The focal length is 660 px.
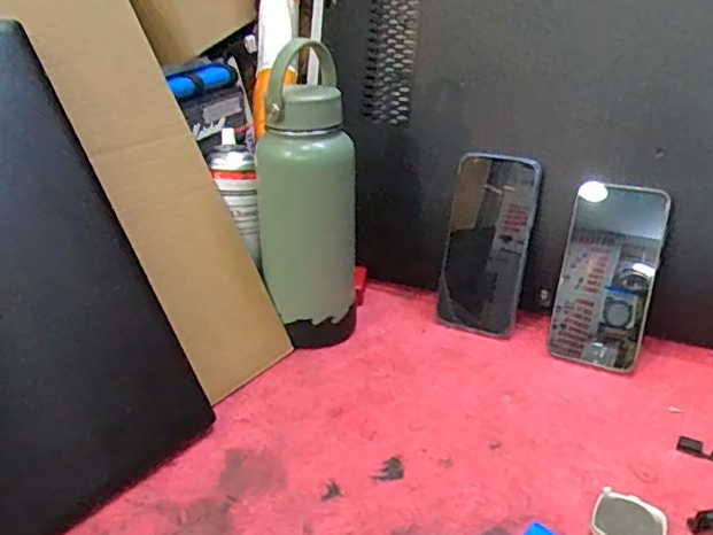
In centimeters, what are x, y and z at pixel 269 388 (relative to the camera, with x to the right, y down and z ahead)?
(-7.4, 10.3, 56.3)

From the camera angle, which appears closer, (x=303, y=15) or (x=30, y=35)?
(x=30, y=35)

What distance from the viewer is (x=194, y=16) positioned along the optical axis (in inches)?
25.45

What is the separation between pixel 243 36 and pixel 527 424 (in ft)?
1.637

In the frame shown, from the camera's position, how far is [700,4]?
0.535 m

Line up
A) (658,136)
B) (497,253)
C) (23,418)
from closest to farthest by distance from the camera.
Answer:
(23,418)
(658,136)
(497,253)

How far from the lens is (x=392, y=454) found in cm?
48.0

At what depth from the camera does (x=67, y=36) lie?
0.514 m

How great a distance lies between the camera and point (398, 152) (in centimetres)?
68.8

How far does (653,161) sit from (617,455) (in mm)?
261

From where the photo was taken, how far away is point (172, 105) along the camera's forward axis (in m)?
0.577

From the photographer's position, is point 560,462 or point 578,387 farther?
point 578,387

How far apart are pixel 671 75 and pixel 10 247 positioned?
535 millimetres

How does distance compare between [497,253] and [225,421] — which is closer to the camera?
[225,421]

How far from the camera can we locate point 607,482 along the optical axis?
451mm

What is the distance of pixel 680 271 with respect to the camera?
0.595 meters

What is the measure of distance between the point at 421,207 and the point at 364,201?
0.204ft

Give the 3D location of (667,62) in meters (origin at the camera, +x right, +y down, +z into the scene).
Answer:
(0.264, -0.174, 0.560)

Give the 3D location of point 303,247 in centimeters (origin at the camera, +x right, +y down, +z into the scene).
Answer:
(-4.8, -1.8, 59.9)

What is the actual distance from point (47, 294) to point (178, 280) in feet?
0.351

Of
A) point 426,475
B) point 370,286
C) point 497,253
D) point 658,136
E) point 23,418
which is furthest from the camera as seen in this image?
point 370,286

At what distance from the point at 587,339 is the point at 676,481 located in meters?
0.159

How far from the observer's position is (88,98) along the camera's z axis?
19.84 inches
